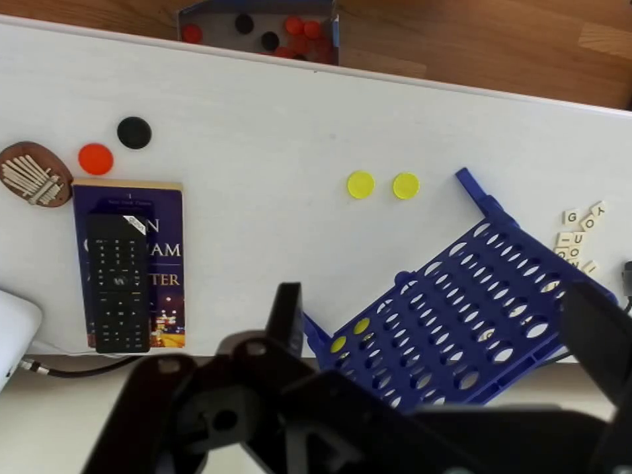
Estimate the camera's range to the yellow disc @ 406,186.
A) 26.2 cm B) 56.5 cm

B

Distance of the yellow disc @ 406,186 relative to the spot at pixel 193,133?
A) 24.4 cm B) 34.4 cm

A

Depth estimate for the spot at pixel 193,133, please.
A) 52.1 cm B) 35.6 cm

A

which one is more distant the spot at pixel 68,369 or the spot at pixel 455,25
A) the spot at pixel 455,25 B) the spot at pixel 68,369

A

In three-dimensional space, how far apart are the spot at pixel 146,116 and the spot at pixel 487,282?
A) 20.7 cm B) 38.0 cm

B

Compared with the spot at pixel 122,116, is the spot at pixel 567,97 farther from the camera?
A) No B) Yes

B

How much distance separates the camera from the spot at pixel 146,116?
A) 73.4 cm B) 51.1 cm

B

